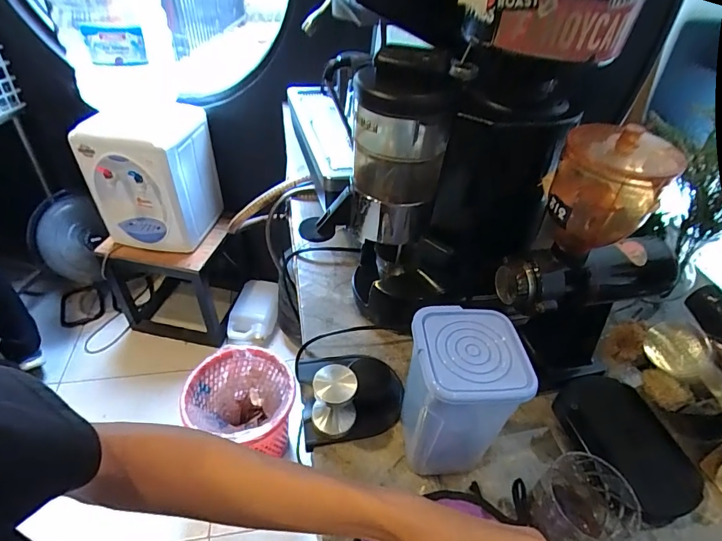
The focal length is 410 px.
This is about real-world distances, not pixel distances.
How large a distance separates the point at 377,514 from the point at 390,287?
1.189ft

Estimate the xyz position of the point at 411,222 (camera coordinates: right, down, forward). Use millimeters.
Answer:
(67, -64, 542)

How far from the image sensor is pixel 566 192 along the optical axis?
445 mm

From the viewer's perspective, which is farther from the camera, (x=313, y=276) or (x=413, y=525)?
(x=313, y=276)

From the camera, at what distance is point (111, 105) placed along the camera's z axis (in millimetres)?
1160

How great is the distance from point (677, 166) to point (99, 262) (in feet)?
5.701

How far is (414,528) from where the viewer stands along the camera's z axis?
0.280 m

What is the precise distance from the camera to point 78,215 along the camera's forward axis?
1.646m

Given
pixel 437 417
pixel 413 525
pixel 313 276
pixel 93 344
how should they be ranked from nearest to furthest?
pixel 413 525, pixel 437 417, pixel 313 276, pixel 93 344

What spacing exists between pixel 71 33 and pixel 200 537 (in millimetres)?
1407

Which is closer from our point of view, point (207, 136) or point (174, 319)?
point (207, 136)

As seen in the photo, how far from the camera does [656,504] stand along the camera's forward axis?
471 mm

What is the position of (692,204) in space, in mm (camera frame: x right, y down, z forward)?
(528, -106, 653)

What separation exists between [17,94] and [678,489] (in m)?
1.975

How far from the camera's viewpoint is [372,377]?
1.806 ft

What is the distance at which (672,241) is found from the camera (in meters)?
0.689

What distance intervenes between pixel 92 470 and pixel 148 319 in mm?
1668

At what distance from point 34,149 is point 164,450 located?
172.5 cm

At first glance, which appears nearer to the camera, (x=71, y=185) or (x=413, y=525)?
(x=413, y=525)

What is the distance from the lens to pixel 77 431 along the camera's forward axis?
29.0 cm

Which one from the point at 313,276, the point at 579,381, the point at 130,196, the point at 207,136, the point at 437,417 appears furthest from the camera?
the point at 207,136

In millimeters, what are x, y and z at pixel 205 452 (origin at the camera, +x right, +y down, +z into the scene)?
(-120, 141, 316)

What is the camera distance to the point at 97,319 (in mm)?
1778
